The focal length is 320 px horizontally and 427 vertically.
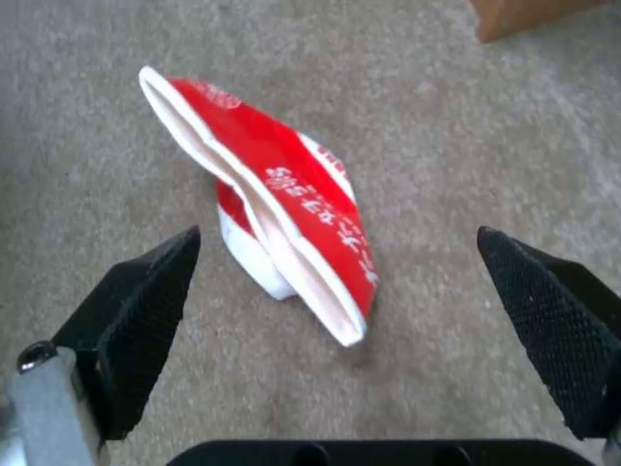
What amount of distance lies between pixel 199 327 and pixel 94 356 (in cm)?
16.1

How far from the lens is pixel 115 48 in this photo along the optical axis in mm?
277

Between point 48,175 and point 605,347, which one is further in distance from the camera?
point 48,175

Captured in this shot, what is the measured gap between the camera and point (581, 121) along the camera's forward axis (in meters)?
0.30

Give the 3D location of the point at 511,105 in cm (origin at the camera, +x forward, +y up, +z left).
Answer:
(29.7, 8.9, -18.8)

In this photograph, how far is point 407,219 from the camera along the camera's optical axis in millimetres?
255

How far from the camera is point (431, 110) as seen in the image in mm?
287

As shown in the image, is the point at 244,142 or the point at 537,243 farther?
the point at 537,243

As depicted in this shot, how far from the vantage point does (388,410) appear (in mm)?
215

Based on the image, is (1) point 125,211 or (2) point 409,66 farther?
(2) point 409,66

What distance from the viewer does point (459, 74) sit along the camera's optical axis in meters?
0.30

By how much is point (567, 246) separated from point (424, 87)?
0.16 metres

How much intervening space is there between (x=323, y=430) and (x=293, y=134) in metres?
0.16

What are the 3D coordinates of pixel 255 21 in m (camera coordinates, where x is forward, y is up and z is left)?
(0.298, 0.149, 0.053)

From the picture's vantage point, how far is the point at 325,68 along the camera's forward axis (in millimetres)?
290

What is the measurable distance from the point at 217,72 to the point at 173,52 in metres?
0.04

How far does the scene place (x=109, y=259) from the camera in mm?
229
